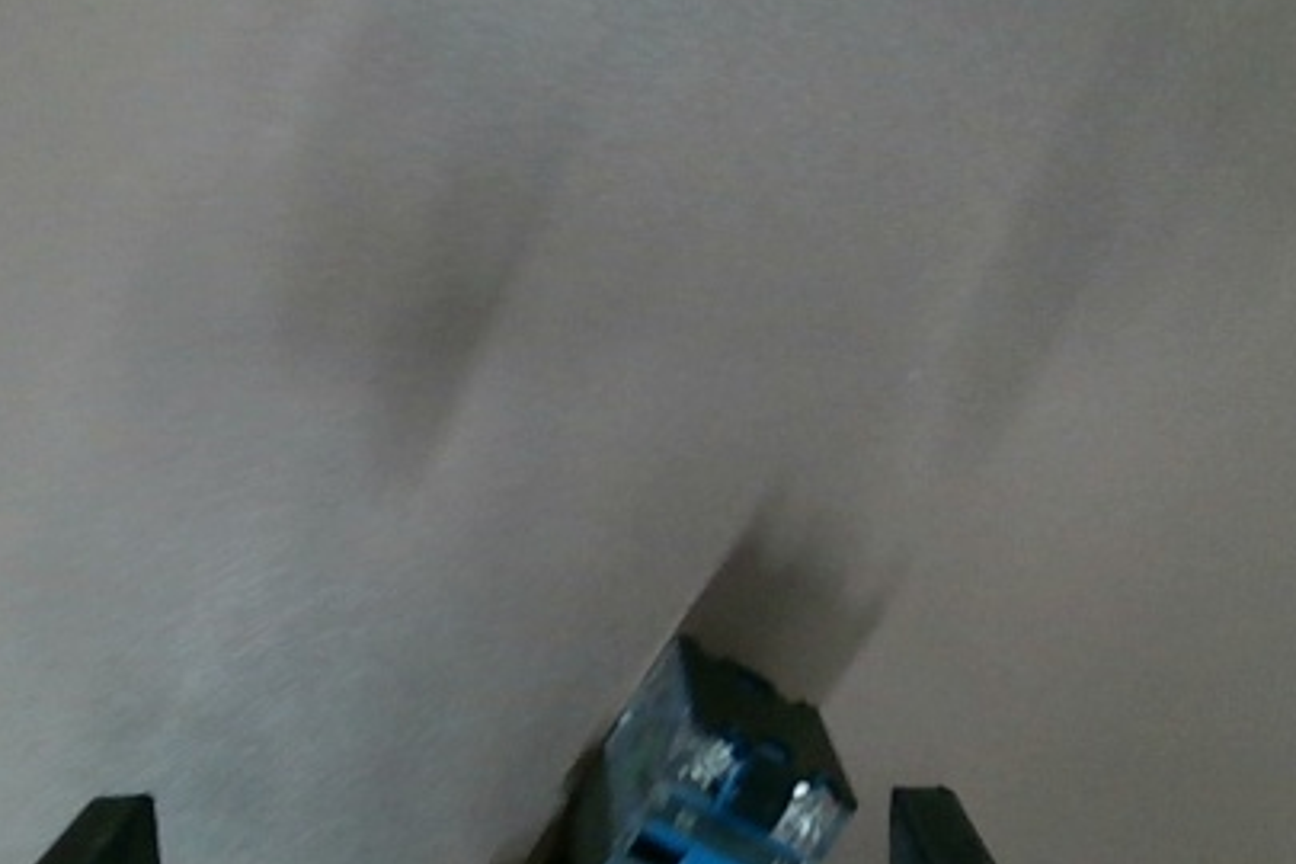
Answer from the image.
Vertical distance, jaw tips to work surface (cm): 5.9
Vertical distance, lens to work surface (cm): 20.5
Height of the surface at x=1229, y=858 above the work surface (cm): 0.0
